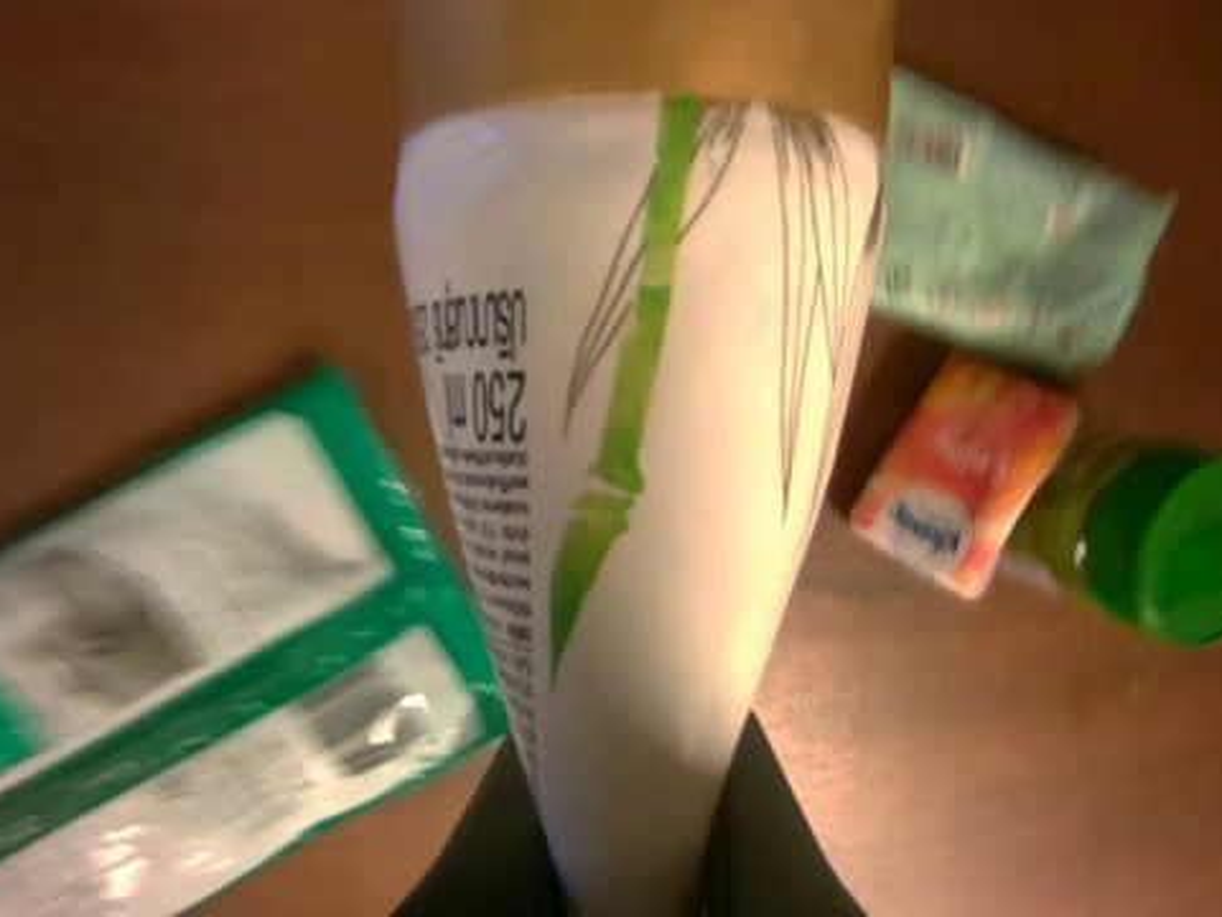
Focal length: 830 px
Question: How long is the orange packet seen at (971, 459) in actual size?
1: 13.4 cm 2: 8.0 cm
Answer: 2

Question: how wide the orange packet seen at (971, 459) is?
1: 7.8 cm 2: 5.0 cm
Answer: 2

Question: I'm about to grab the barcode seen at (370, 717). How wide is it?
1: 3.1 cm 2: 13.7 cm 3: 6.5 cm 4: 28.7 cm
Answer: 1

